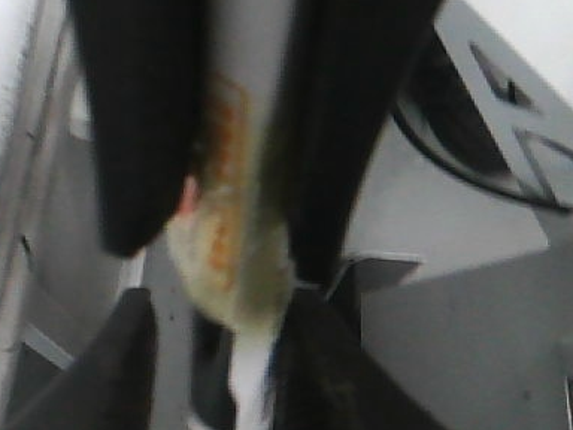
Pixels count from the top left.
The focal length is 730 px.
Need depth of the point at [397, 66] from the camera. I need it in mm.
About 86mm

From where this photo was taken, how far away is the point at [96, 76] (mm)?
About 85mm

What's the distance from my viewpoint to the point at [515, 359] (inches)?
About 22.8in

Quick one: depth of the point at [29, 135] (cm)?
About 23.8cm

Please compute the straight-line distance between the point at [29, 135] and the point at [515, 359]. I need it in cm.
About 44.4cm

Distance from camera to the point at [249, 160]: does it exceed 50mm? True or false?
True

